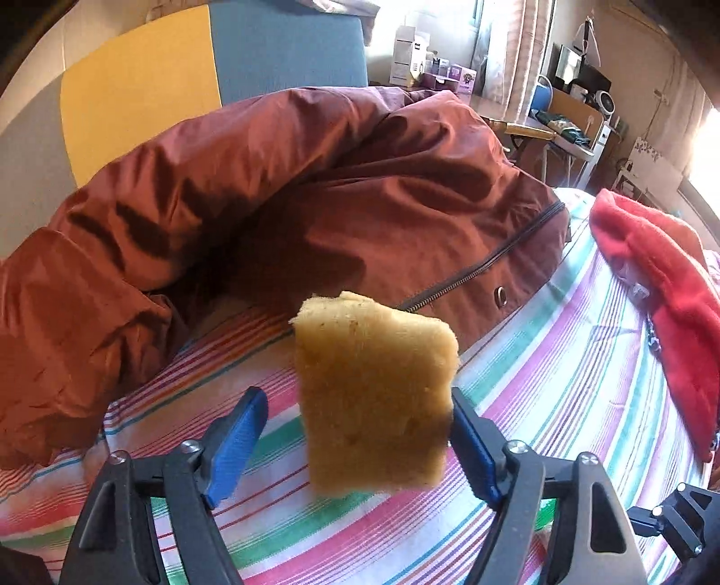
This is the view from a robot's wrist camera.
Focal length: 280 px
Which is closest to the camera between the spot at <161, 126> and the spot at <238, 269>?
the spot at <238, 269>

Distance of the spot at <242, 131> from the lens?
11.2 cm

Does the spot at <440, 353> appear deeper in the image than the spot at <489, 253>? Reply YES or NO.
NO

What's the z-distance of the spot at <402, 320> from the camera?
8.7 cm

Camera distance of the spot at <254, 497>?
10.7 cm

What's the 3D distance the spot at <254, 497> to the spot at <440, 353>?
11.1 cm

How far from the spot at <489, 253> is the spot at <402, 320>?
12.9 cm

